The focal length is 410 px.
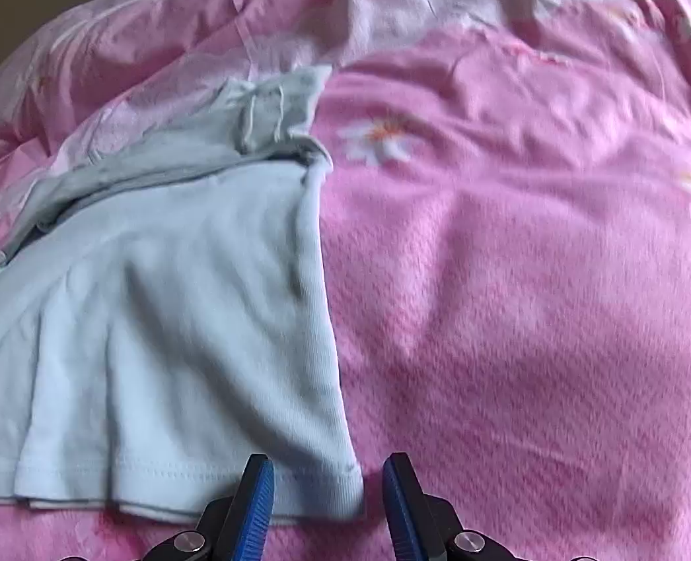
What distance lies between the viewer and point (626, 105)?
0.742ft

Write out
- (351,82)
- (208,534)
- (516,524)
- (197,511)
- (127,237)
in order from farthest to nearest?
(351,82), (127,237), (197,511), (516,524), (208,534)

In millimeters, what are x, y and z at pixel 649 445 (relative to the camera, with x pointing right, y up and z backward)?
(90, -43, -87)

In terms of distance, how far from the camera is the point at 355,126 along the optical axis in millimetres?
267

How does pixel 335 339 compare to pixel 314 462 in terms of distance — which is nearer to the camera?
pixel 314 462

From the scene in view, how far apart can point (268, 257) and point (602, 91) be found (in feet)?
0.896

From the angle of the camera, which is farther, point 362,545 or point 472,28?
point 472,28

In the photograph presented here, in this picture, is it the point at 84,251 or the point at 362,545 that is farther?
the point at 84,251

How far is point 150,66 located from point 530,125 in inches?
18.67

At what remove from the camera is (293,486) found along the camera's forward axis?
11.2cm

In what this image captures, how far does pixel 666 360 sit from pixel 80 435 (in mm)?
227

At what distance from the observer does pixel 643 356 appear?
0.320ft

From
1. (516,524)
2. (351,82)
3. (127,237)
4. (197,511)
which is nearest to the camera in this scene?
(516,524)

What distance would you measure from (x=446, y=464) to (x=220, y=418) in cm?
7.7

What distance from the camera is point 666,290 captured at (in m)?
0.106

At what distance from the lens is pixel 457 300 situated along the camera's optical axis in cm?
12.7

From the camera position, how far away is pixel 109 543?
0.118m

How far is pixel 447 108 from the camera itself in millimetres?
250

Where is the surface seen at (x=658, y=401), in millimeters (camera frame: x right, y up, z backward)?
(94, -30, -91)

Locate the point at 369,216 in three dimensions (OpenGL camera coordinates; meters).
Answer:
(0.010, 0.026, -0.161)

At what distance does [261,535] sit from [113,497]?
75 millimetres

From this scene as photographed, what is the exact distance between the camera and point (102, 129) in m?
0.422

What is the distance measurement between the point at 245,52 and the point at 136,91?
145 mm
